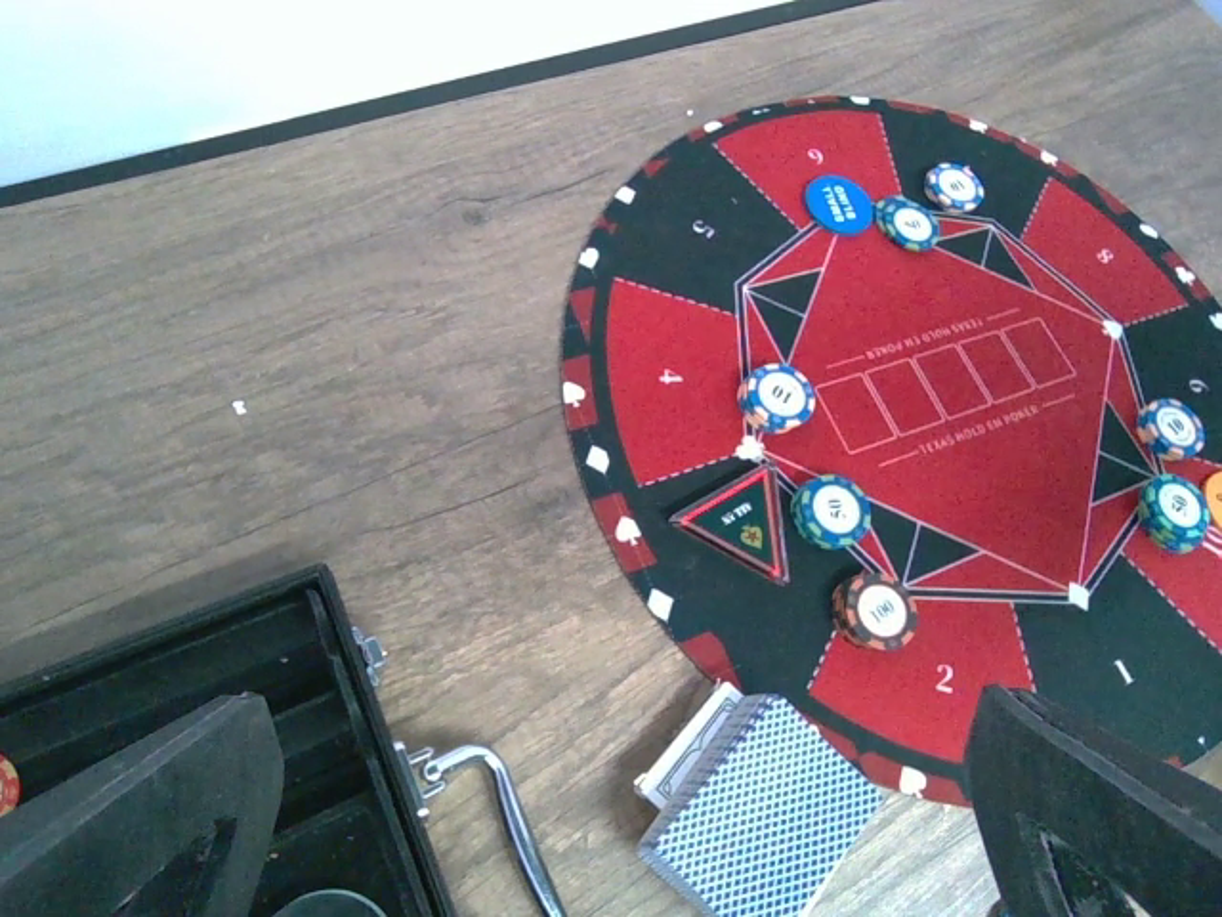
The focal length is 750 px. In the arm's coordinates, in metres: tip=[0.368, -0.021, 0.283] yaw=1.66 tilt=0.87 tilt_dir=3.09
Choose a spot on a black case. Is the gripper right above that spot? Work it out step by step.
Black case: pixel (210, 650)
Where the gripper would land: (528, 783)
Offset right in the picture ≈ -0.141 m
Offset up in the picture ≈ 0.053 m
Picture right, in the arm's axes = (cos(yaw), sin(yaw)) = (cos(1.66), sin(1.66)) = (-0.089, 0.996)
Picture up, in the arm's axes = (-sin(yaw), cos(yaw)) = (-0.996, -0.089)
Move = offset right * picture right + offset up * picture up = -0.141 * (-0.089, 0.996) + 0.053 * (-0.996, -0.089) = (-0.040, -0.145) m
Goal = tip + move = (0.368, -0.021) + (-0.040, -0.145) = (0.328, -0.166) m
Length of the move = sqrt((-0.040)^2 + (-0.145)^2) = 0.150 m
Lined up (within 0.02 m)? 0.150 >= 0.02, so no
